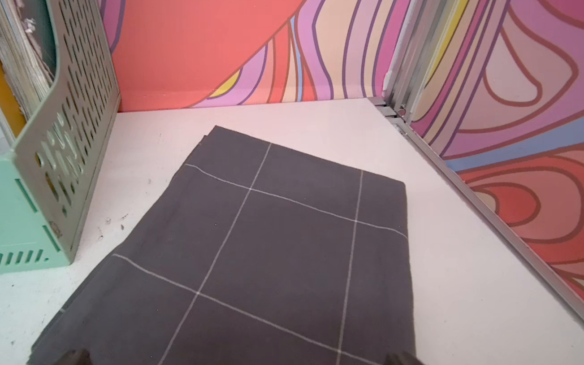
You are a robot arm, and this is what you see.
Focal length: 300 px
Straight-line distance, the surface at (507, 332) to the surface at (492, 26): 30.1 cm.
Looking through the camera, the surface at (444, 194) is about 32.3 cm away.
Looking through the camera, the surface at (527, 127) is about 32.6 cm away.
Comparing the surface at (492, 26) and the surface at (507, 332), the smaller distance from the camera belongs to the surface at (507, 332).
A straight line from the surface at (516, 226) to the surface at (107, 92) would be 44.5 cm long.
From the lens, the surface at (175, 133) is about 33.4 cm away.
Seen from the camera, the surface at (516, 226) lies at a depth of 32.7 cm.
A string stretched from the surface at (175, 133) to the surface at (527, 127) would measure 35.5 cm.
